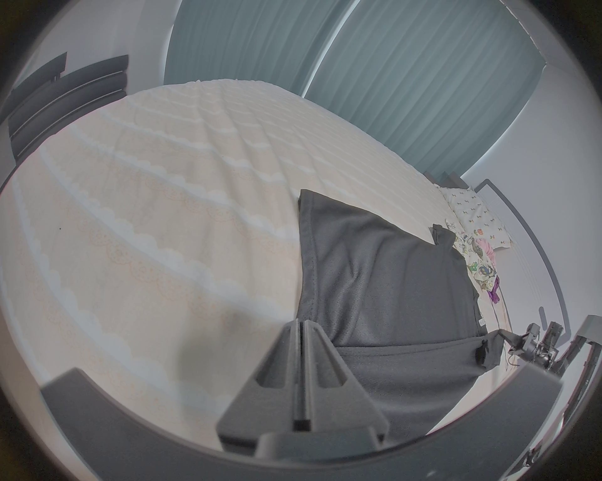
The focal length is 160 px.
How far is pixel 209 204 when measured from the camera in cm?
14.9

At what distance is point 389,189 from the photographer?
41.1cm

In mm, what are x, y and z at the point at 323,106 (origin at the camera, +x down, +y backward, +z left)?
(-1153, -1143, -195)

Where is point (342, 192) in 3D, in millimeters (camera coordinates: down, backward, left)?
(-85, -274, -74)

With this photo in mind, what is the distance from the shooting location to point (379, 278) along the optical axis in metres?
0.182

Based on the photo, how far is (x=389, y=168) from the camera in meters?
0.582

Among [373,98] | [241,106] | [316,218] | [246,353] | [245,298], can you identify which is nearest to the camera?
[246,353]

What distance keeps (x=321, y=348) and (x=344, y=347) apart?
2.73 inches

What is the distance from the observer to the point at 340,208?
211 millimetres

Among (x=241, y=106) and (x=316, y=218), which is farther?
(x=241, y=106)

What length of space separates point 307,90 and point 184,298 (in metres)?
1.624

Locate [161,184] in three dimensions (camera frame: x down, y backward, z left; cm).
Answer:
(-6.0, -13.6, 14.8)

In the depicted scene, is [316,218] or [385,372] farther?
[316,218]

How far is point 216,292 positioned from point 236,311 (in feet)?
0.069

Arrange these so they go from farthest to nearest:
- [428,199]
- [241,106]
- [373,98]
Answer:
[373,98] > [428,199] > [241,106]

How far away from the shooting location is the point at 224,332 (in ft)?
0.321

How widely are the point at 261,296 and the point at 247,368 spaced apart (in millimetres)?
55

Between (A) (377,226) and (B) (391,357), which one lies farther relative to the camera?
(A) (377,226)

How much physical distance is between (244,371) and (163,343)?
0.056 meters

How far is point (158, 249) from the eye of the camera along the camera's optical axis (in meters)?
0.105

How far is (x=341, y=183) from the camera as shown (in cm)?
29.3

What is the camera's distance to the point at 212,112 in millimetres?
265

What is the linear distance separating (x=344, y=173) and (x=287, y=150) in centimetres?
12.8
